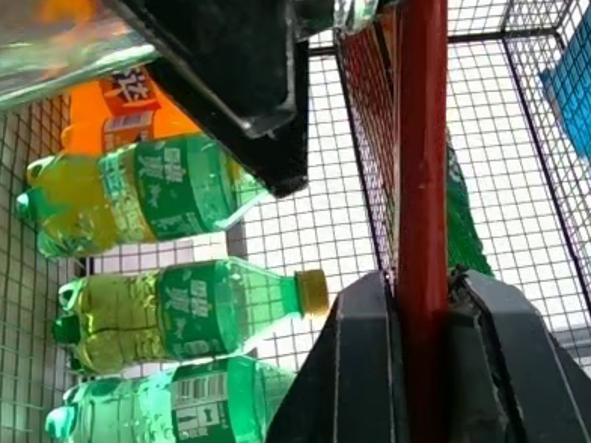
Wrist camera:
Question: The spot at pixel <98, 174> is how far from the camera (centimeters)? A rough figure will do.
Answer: 34 cm

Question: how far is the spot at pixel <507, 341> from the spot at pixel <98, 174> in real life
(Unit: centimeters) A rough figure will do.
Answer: 31 cm

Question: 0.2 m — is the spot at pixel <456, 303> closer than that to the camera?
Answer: Yep

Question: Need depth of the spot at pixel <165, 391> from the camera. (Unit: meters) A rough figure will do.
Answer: 0.33 m

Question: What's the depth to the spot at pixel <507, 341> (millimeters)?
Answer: 71 mm

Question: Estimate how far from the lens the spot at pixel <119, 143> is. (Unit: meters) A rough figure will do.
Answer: 0.39 m

